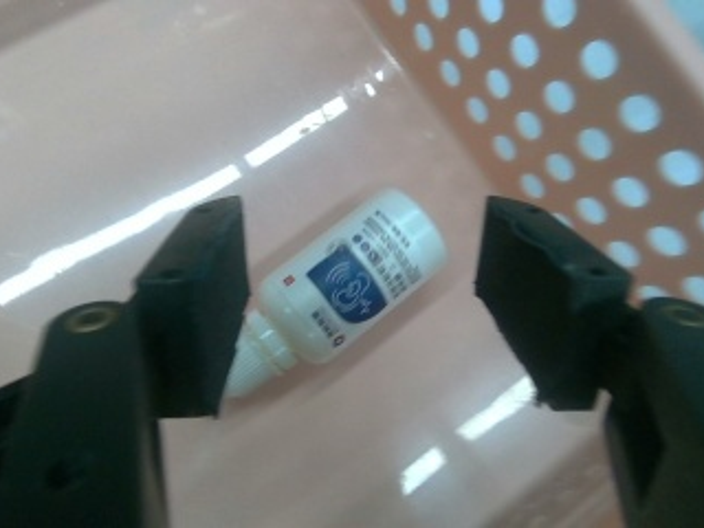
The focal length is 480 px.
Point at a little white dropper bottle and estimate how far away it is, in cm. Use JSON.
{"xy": [339, 291], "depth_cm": 14.3}
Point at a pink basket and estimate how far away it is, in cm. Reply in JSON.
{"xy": [577, 122], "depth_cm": 12.1}
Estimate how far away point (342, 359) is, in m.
0.158
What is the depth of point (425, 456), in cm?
15.4
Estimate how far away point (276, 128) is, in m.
0.167
